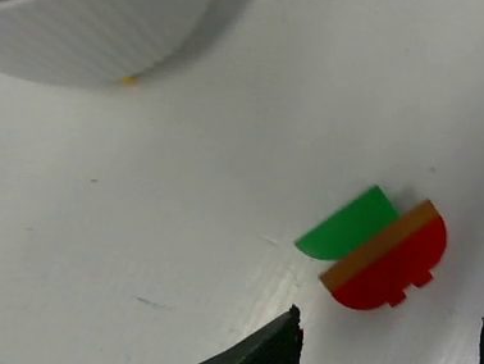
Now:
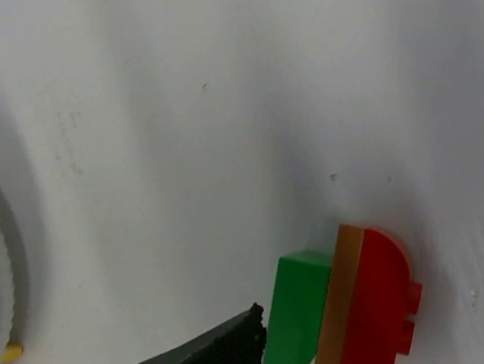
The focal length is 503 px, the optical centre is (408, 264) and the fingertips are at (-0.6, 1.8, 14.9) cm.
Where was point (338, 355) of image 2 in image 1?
[353, 273]
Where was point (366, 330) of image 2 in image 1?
[384, 272]
